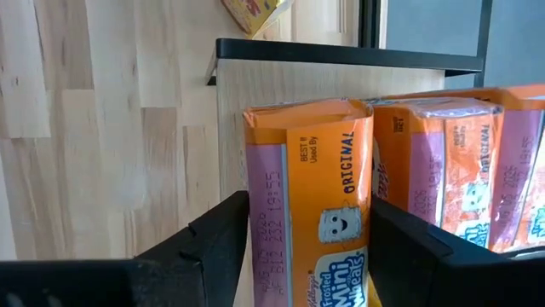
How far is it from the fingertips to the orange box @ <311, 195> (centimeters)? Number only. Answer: 2.7
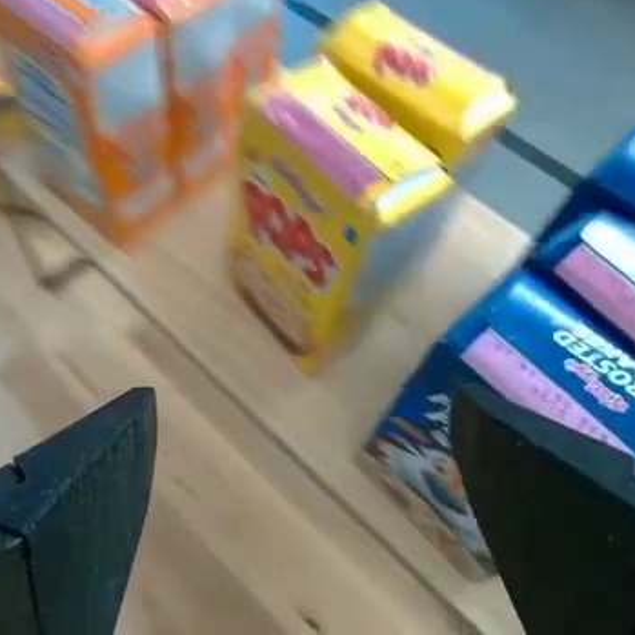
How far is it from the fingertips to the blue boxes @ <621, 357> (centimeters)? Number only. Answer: 11.7
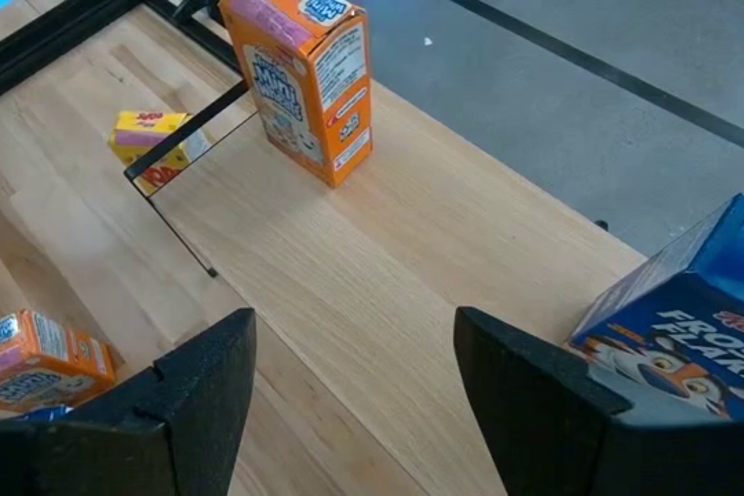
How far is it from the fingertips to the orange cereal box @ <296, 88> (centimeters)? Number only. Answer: 17.6
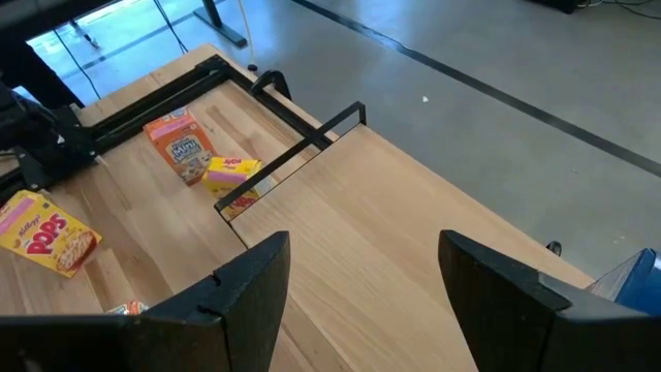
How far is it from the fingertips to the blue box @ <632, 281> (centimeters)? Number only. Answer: 14.7
